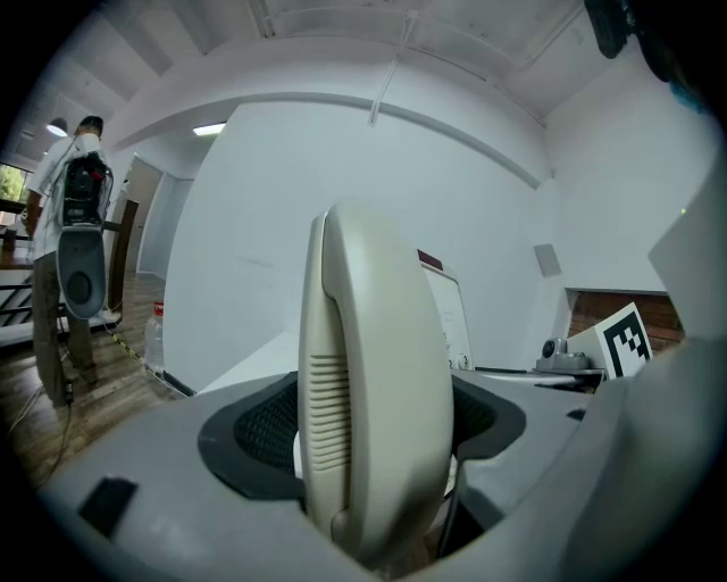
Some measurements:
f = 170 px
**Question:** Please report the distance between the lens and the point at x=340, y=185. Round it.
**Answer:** approx. 79 cm

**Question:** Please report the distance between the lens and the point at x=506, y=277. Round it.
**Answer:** approx. 86 cm

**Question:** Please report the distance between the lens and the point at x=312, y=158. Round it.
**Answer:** approx. 77 cm

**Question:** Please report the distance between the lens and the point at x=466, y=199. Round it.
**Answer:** approx. 83 cm

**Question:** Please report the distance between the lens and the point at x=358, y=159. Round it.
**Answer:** approx. 79 cm

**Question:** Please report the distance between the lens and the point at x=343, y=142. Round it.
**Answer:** approx. 78 cm

